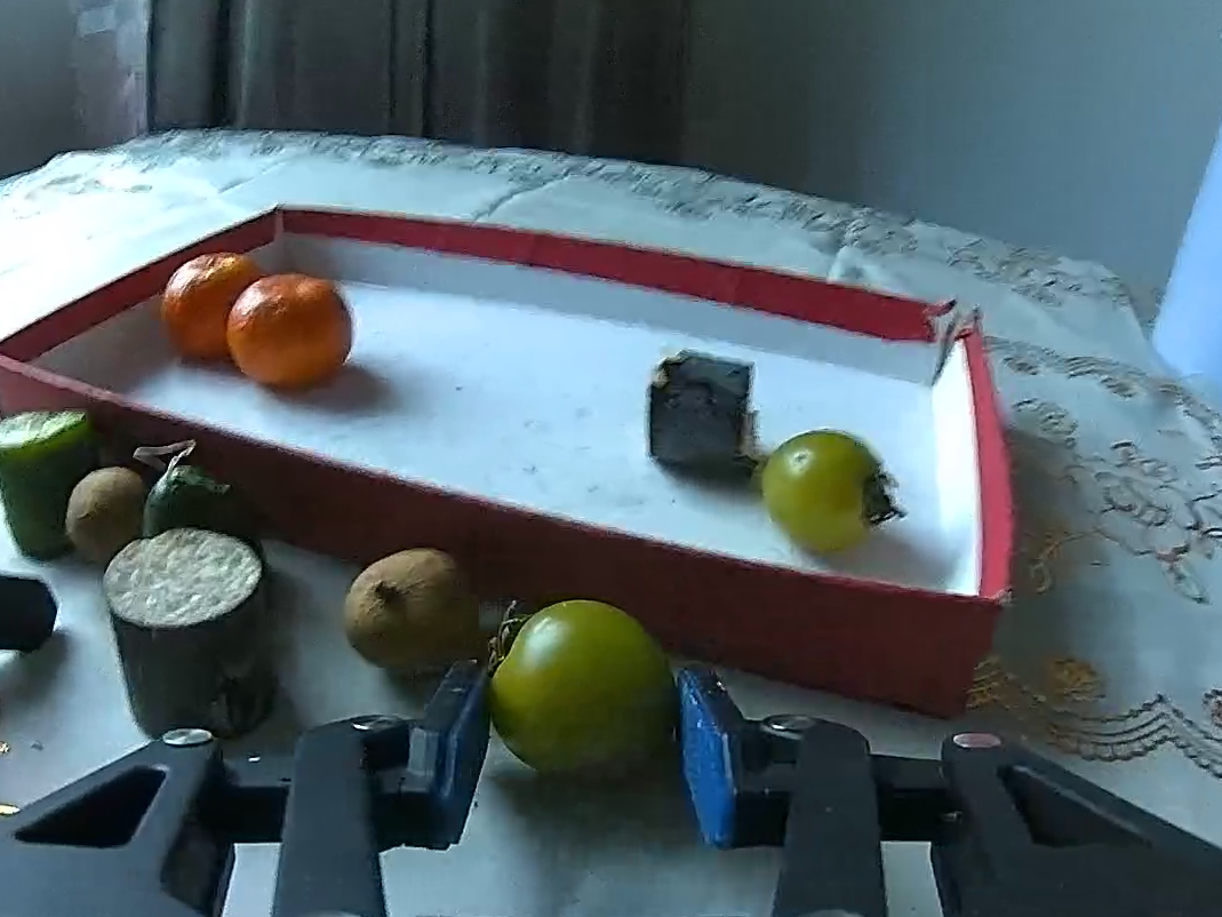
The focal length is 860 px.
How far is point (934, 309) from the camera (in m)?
0.31
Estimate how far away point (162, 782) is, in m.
0.08
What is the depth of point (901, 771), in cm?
8.9
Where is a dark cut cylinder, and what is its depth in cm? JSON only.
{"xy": [190, 627], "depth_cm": 14.6}
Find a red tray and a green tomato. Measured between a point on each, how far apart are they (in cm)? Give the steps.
Red tray: pixel (590, 569), depth: about 18.4 cm
Green tomato: pixel (824, 489), depth: about 21.5 cm
Offset across the image: about 6.3 cm
Depth offset = 21.5 - 18.4 = 3.1 cm
Total distance = sqrt(offset across the image^2 + depth offset^2) = sqrt(6.3^2 + 3.1^2) = 7.0 cm
